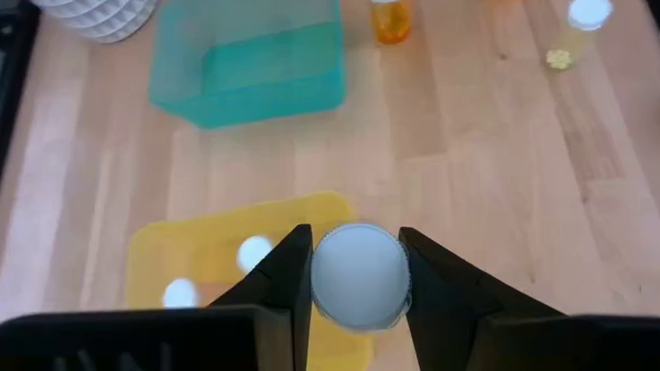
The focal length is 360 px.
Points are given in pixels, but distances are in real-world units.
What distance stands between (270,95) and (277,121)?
0.05m

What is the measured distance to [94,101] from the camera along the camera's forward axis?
0.44m

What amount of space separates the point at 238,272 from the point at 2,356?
30.7 cm

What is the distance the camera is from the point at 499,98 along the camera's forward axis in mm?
326

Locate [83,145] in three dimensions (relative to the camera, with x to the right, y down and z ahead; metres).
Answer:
(-0.298, -0.048, 0.424)

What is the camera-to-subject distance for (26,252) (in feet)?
1.29

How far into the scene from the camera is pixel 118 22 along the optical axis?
1.443 feet

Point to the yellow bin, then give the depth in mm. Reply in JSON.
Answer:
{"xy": [192, 265], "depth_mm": 342}

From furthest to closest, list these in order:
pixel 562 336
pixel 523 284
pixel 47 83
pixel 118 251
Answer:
pixel 47 83, pixel 118 251, pixel 523 284, pixel 562 336

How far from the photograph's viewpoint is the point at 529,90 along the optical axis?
0.32 metres

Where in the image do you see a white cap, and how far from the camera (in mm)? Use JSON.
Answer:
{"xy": [356, 274], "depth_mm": 92}

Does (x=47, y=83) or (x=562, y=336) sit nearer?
(x=562, y=336)

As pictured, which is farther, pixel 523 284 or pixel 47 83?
pixel 47 83

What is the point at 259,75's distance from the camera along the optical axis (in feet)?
1.29

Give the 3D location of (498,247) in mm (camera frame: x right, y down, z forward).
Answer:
(136, 50, 287)

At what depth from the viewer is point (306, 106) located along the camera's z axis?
354mm

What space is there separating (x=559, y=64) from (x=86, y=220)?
0.50 metres

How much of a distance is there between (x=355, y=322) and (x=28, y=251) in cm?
46.3

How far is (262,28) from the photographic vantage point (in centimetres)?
40.1
